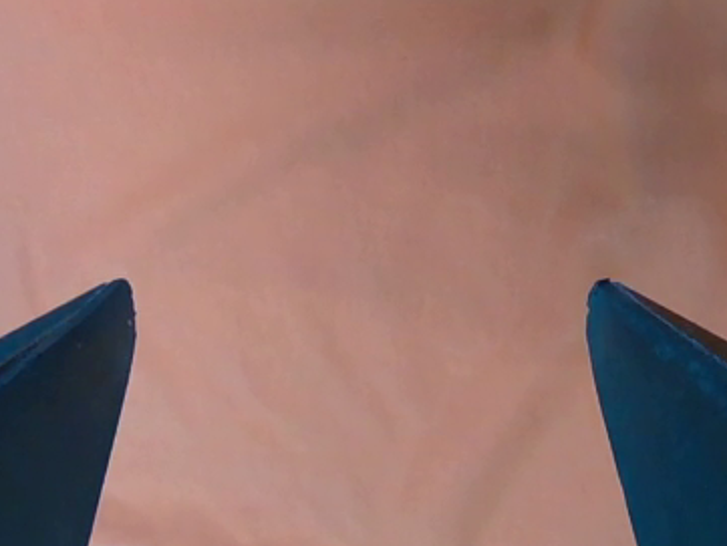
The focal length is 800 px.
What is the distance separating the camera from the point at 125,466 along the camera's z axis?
332 millimetres

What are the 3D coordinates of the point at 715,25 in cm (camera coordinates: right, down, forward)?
(8.0, -5.6, 17.5)

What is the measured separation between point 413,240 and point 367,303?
29mm

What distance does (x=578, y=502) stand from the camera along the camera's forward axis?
0.260 m

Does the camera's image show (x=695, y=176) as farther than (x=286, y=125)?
No

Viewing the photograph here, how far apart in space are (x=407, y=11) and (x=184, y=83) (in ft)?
0.240

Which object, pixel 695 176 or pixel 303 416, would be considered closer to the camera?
pixel 695 176

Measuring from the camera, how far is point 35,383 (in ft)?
0.348

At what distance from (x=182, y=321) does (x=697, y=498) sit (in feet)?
0.678

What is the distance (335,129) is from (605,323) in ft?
0.355

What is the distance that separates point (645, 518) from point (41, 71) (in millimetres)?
216

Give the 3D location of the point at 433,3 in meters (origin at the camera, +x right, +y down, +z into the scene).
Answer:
(0.018, -0.068, 0.194)

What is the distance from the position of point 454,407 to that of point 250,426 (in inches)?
3.16

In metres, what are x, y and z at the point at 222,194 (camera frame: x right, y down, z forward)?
(-0.044, -0.025, 0.247)

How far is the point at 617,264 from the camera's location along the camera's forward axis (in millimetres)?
214

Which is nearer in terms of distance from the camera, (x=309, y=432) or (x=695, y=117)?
(x=695, y=117)

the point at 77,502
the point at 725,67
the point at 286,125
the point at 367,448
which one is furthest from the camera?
the point at 367,448

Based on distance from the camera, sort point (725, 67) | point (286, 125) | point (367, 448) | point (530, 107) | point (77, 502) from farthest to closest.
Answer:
1. point (367, 448)
2. point (286, 125)
3. point (530, 107)
4. point (725, 67)
5. point (77, 502)

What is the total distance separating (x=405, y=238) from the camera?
0.232m

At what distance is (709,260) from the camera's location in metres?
0.204

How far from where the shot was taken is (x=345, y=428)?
0.278 meters

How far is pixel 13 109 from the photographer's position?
0.258m

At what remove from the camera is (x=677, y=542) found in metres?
0.110
